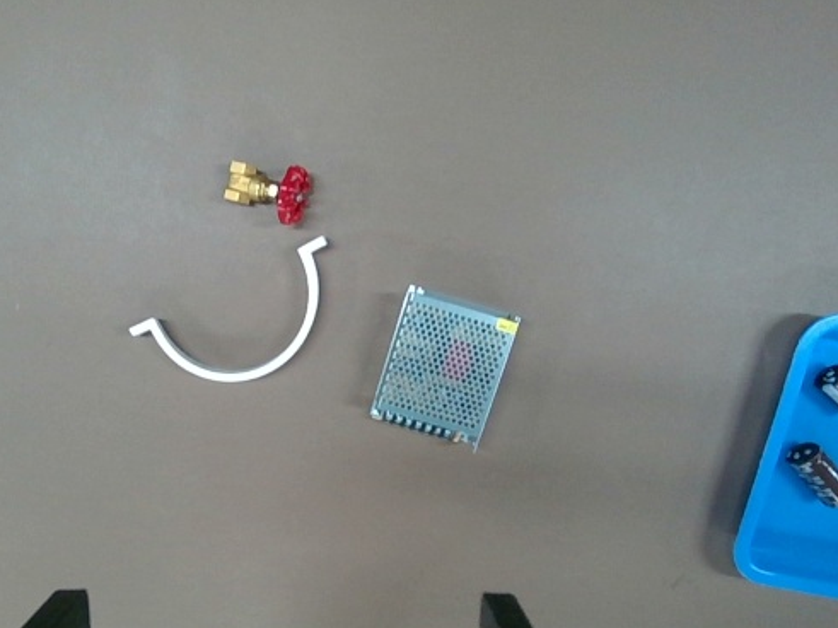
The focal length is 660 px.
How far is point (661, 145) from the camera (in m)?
0.592
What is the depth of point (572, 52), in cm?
58.0
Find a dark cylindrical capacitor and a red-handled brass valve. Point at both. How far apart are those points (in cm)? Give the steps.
Dark cylindrical capacitor: pixel (811, 465), depth ≈ 60.6 cm
Red-handled brass valve: pixel (246, 188), depth ≈ 58.4 cm
Difference in the image plane ≈ 57.5 cm
Depth difference = 60.6 - 58.4 = 2.2 cm
Distance = √(difference in the image plane² + depth difference²) = √(57.5² + 2.2²) = 57.5 cm
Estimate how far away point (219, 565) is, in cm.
67.0
